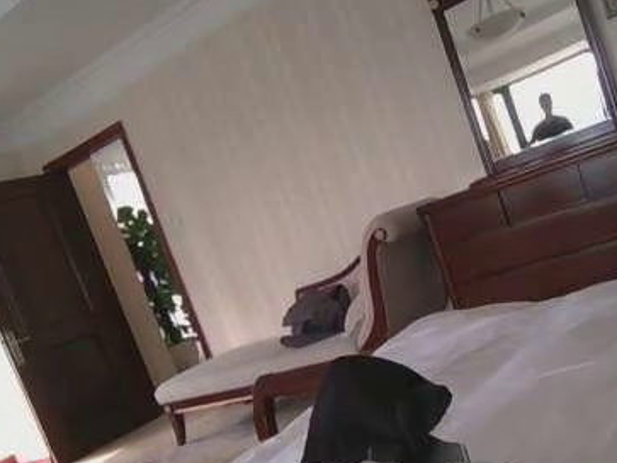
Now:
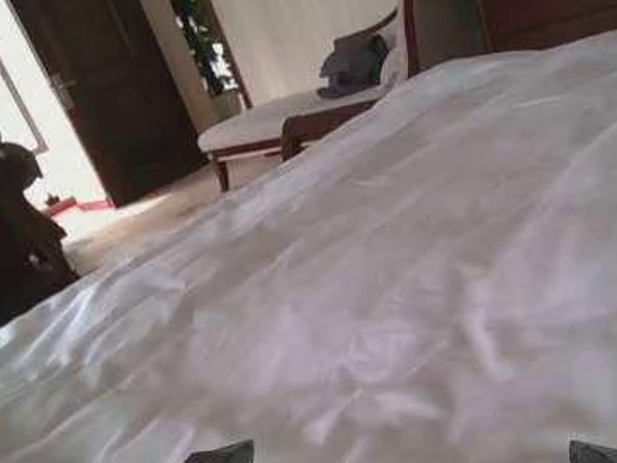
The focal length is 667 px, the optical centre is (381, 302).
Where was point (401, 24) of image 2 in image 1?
[365, 275]
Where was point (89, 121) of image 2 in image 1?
[39, 377]
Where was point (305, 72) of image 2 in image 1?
[265, 320]
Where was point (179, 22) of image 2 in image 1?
[139, 277]
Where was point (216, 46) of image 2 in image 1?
[176, 298]
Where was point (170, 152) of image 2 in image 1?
[124, 404]
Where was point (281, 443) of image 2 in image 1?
out of view
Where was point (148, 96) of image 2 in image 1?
[104, 348]
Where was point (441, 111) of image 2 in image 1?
[450, 377]
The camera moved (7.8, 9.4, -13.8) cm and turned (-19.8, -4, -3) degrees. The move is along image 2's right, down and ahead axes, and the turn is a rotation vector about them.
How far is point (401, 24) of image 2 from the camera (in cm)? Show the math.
In image 1: (365, 275)
Lens distortion: small
Without the rotation = (365, 275) rotated by (19.8, 4, 3) degrees = (421, 31)
Shift in x = 421 - 401 = 20 px
Pixels from centre = 421 - 381 = 40 px
Depth = (focal length * move right - pixels from centre * move ahead) / shift = (667 * 7.8 - 40 * (-13.8)) / 20 = (5202.6 - (-552)) / 20 = 5754.6 / 20 = 287.7 cm
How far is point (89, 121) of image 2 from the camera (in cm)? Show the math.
In image 1: (39, 377)
Lens distortion: small
Without the rotation = (39, 377) rotated by (19.8, 4, 3) degrees = (91, 128)
Shift in y = 128 - 121 = 7 px, too small to triangulate
Depth: about 474.1 cm
